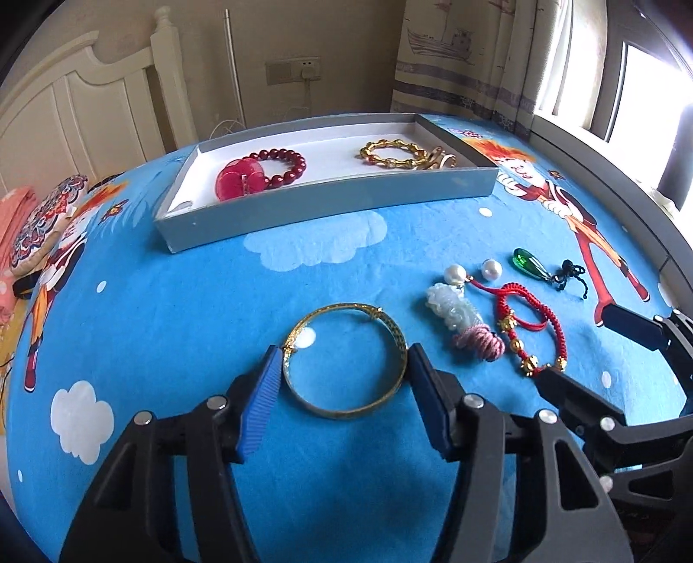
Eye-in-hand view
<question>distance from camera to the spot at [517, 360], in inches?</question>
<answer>Around 4.8 inches.</answer>
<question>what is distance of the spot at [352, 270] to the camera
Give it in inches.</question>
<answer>The spot at [352, 270] sits about 6.5 inches away.</answer>
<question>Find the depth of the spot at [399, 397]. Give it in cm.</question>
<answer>11.5 centimeters or so.</answer>
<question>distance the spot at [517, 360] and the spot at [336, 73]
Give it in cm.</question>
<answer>93.4 centimeters</answer>
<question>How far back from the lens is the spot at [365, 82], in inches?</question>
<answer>28.4 inches from the camera.</answer>
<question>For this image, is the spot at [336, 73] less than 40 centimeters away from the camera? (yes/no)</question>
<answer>No</answer>
